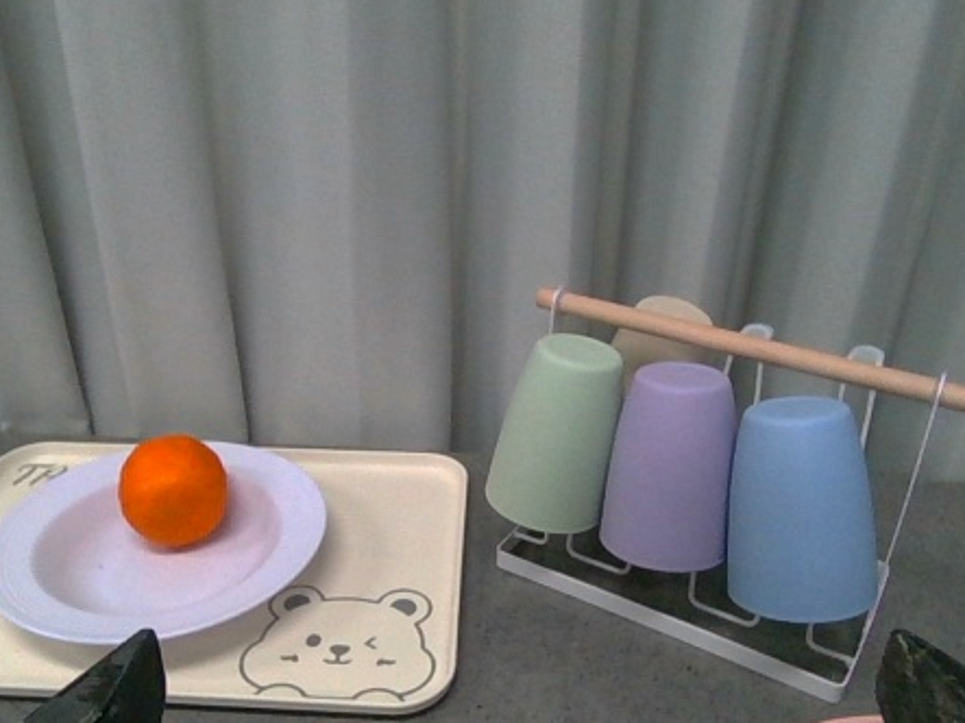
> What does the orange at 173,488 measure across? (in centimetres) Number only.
7.1
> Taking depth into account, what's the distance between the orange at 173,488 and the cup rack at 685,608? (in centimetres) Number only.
34.3
